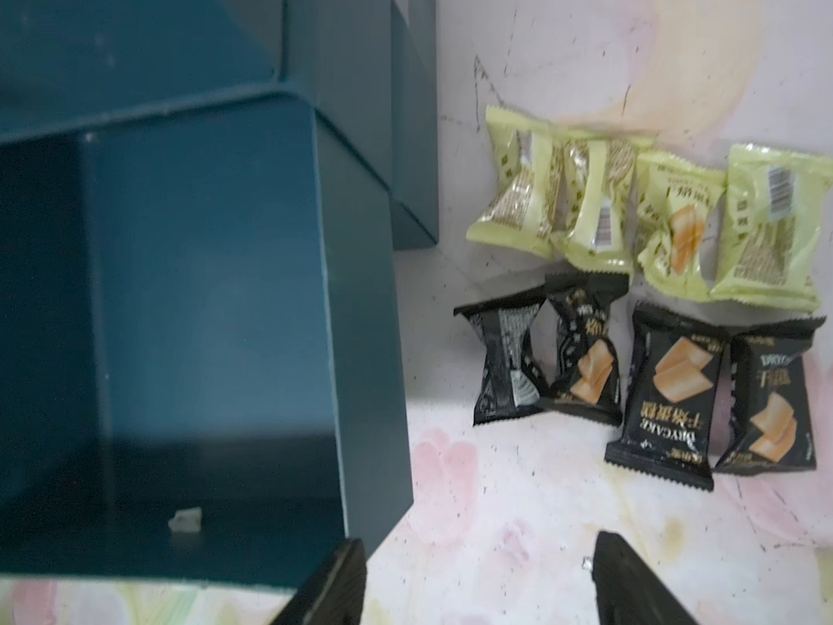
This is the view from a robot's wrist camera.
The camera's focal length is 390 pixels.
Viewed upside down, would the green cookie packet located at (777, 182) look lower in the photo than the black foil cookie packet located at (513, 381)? yes
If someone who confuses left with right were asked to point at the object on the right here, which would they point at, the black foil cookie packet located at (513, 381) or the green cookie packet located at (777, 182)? the black foil cookie packet
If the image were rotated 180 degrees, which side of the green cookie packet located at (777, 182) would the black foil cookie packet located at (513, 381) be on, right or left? right
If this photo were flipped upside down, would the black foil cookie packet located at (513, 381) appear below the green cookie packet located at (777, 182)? no
